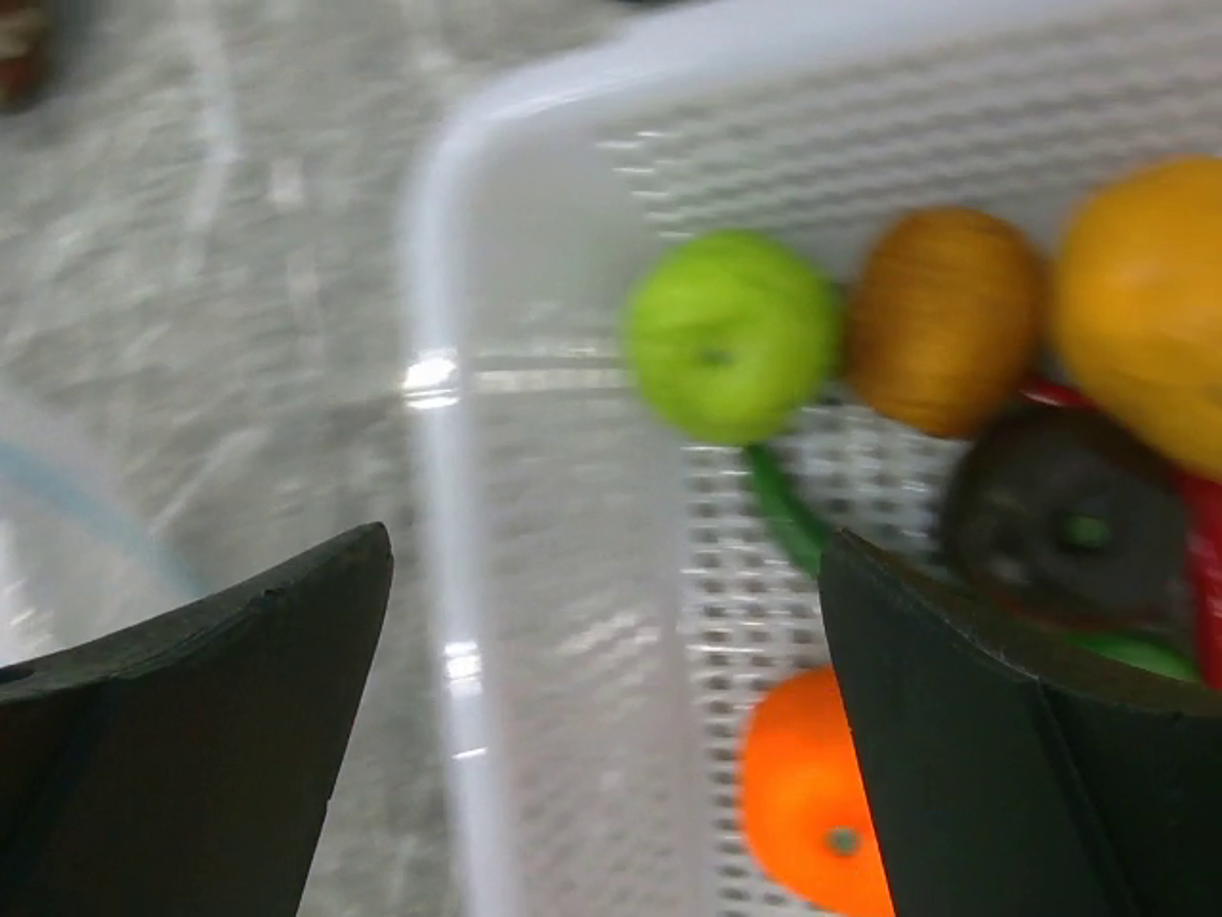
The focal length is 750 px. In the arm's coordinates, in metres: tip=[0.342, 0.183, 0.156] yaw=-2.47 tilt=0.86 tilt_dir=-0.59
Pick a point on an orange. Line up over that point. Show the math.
Orange: pixel (1138, 266)
Going straight down, the gripper lands at: (739, 479)
Error right in the picture ≈ 0.110 m
Error up in the picture ≈ 0.062 m
Picture right, in the arm's axes = (cos(yaw), sin(yaw)) = (cos(-2.47), sin(-2.47)) = (-0.783, -0.622)
Picture up, in the arm's axes = (-sin(yaw), cos(yaw)) = (0.622, -0.783)
Move = error right · picture right + error up · picture up = 0.110 · (-0.783, -0.622) + 0.062 · (0.622, -0.783) = (-0.048, -0.117) m
Goal = tip + move = (0.342, 0.183) + (-0.048, -0.117) = (0.294, 0.066) m
Length of the move = √((-0.048)² + (-0.117)²) = 0.126 m
Lined up before the move (within 0.02 m)? 0.126 ≥ 0.02, so no
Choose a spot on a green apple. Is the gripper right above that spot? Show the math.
Green apple: pixel (732, 329)
Going straight down, the gripper lands at: (739, 479)
Error right in the picture ≈ 0.011 m
Error up in the picture ≈ 0.048 m
Picture right, in the arm's axes = (cos(yaw), sin(yaw)) = (cos(-2.47), sin(-2.47)) = (-0.783, -0.622)
Picture up, in the arm's axes = (-sin(yaw), cos(yaw)) = (0.622, -0.783)
Move = error right · picture right + error up · picture up = 0.011 · (-0.783, -0.622) + 0.048 · (0.622, -0.783) = (0.021, -0.044) m
Goal = tip + move = (0.342, 0.183) + (0.021, -0.044) = (0.363, 0.139) m
Length of the move = √(0.021² + (-0.044)²) = 0.049 m
Lined up (within 0.02 m)? 0.049 ≥ 0.02, so no
